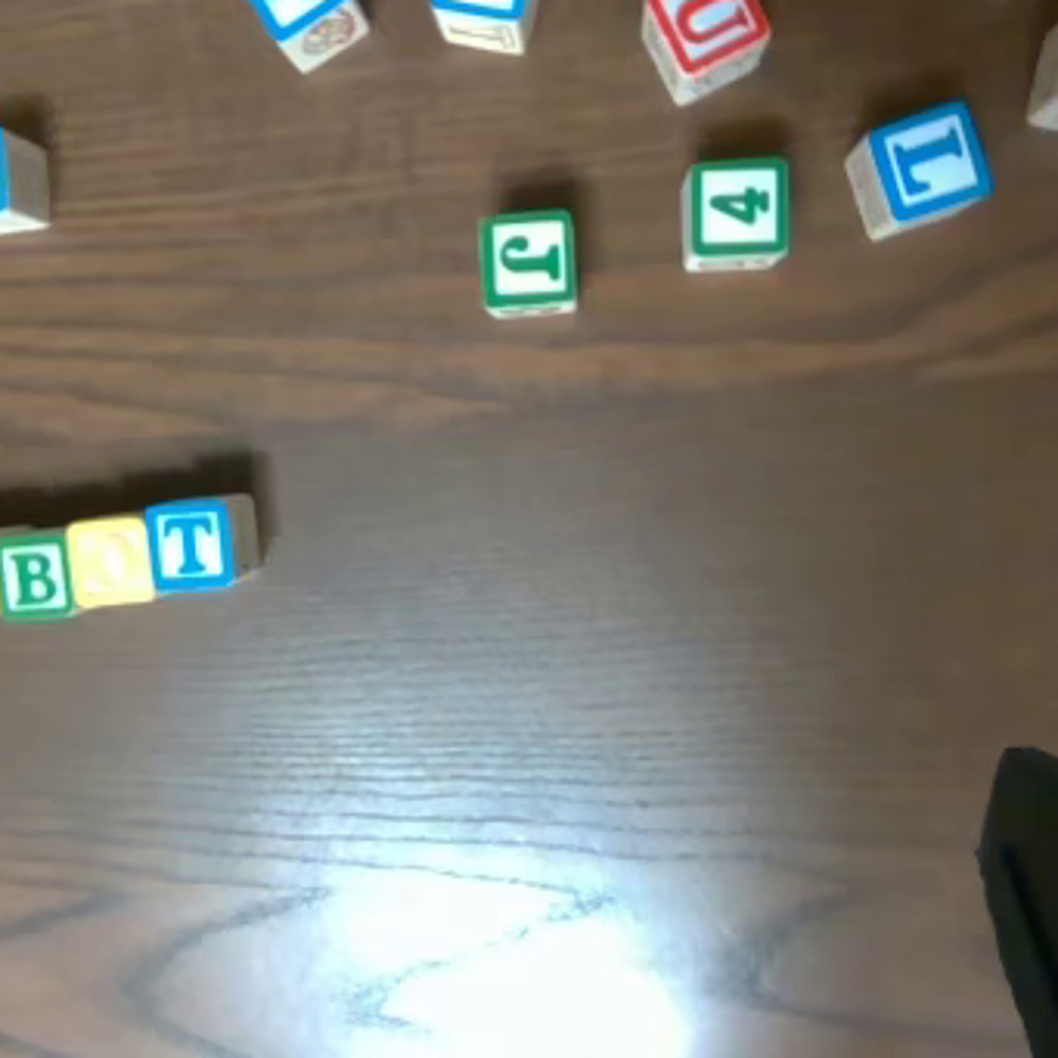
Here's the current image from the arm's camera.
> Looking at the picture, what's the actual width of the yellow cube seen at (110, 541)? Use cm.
2.9 cm
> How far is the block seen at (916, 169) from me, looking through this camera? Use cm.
30.9 cm
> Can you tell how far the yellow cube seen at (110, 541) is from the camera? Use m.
0.357 m
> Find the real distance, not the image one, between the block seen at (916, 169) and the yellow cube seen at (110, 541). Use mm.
293 mm
